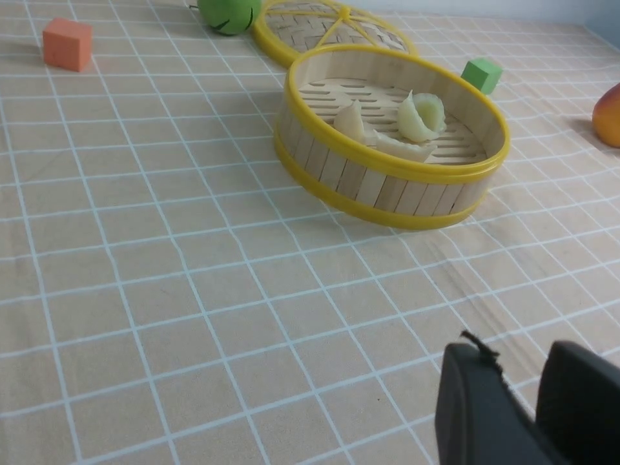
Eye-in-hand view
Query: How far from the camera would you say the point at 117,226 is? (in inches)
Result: 17.7 inches.
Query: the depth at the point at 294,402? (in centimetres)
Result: Maybe 37.5 centimetres.
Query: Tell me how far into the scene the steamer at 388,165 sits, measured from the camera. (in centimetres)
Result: 49.6 centimetres or so.
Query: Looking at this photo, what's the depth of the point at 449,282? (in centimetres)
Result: The camera is 50.8 centimetres from the point at 449,282.
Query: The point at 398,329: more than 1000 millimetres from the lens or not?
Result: No.
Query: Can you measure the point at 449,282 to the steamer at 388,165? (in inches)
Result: Just about 4.5 inches.
